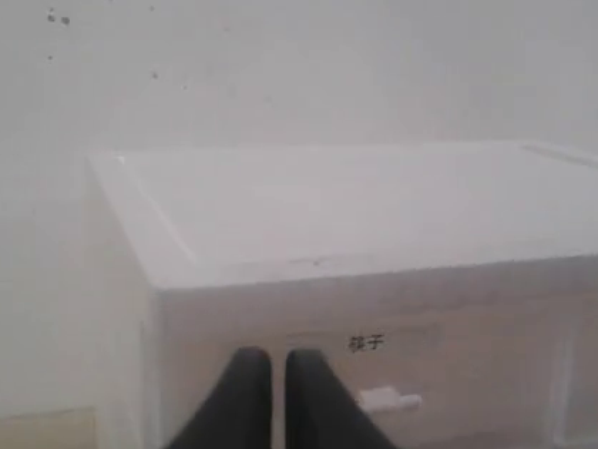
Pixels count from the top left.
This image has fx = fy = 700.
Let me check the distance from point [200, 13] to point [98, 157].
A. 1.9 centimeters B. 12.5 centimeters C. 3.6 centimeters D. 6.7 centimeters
B
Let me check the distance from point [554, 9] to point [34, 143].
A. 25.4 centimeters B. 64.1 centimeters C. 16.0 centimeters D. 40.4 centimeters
D
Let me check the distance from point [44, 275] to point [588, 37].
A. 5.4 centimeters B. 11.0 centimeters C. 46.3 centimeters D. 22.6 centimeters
C
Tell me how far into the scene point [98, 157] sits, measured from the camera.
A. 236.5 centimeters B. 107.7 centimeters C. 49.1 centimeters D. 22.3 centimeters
C
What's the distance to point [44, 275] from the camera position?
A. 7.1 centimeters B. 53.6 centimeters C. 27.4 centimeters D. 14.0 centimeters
B
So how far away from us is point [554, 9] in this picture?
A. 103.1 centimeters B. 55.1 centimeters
B
